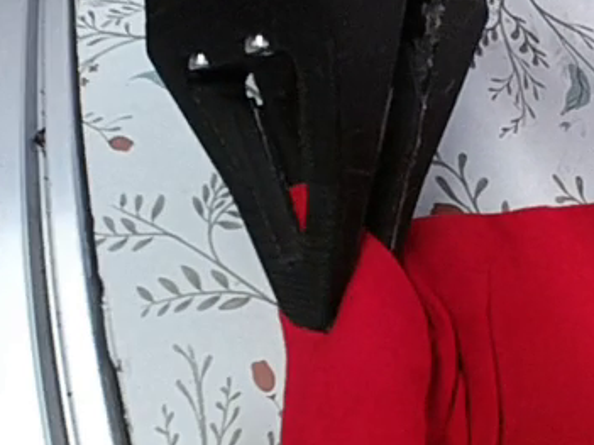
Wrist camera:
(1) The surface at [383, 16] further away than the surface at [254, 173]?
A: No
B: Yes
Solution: A
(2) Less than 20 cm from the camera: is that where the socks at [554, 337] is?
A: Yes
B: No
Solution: A
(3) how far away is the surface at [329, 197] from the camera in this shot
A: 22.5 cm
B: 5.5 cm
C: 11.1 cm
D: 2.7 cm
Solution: C
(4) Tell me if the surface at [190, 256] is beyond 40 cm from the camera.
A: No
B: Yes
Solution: A
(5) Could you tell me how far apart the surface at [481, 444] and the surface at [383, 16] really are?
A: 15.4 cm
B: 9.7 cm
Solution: B
